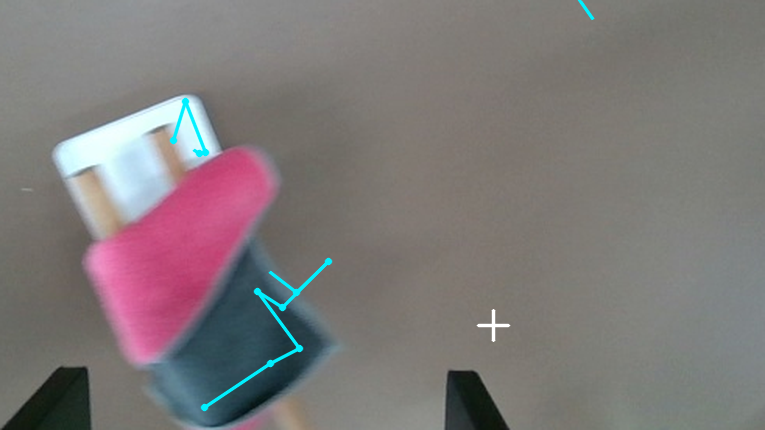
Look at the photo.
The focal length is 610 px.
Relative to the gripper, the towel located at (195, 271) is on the left.
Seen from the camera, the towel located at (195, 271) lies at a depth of 34 cm.
